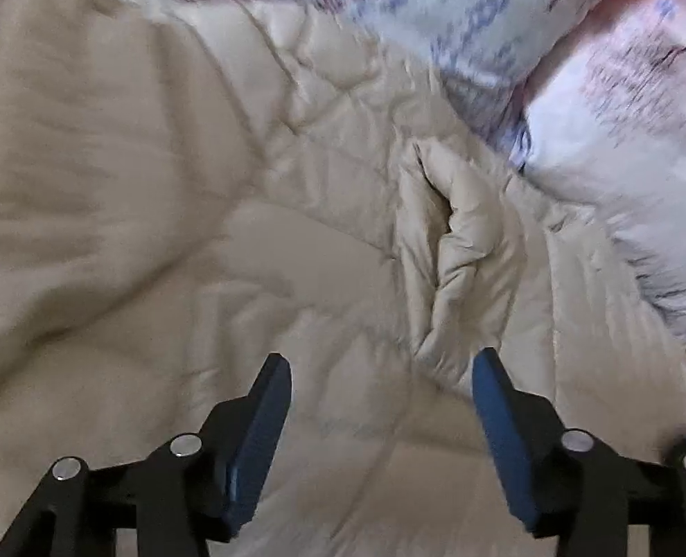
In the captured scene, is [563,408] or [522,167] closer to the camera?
[563,408]

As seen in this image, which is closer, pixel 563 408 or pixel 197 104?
pixel 197 104

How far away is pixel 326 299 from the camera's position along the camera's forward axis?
0.170m

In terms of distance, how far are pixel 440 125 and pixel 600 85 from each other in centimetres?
17.9

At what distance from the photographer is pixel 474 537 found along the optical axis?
0.496 feet

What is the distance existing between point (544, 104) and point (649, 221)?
173mm

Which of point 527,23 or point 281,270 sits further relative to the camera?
point 527,23

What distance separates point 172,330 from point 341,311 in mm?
69

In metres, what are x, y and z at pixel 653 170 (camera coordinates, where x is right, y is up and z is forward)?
(0.295, 0.100, 0.320)

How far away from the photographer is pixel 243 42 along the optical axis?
193mm

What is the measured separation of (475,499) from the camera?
0.530 ft

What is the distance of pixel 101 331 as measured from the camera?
0.116m

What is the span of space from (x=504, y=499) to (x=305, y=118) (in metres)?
0.208

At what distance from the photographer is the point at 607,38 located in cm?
27.9

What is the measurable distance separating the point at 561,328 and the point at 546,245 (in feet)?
0.222

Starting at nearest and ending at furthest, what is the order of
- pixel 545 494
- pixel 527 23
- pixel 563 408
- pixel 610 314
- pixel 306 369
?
pixel 545 494, pixel 306 369, pixel 563 408, pixel 527 23, pixel 610 314

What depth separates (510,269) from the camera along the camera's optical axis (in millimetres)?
252

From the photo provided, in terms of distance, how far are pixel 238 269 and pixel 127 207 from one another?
0.046 m

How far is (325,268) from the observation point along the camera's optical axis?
17.5 cm

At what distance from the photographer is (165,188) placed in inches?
5.49

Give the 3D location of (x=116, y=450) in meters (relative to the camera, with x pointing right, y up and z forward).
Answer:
(-0.066, -0.050, 0.104)

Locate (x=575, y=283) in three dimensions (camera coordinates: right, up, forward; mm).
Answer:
(185, -6, 306)

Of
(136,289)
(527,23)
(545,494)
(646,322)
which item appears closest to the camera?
(545,494)
